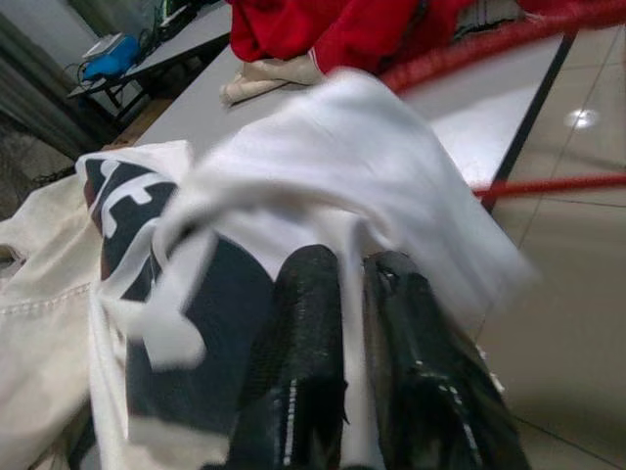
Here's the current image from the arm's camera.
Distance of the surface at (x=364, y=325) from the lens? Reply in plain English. Roughly 0.084 metres from the viewpoint.
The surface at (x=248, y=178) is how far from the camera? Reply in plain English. I'd say 0.115 metres.
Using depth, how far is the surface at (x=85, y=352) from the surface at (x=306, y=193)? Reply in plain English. Roughly 0.256 metres.
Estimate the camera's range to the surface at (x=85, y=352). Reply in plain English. The camera is 0.284 metres from the surface at (x=85, y=352).
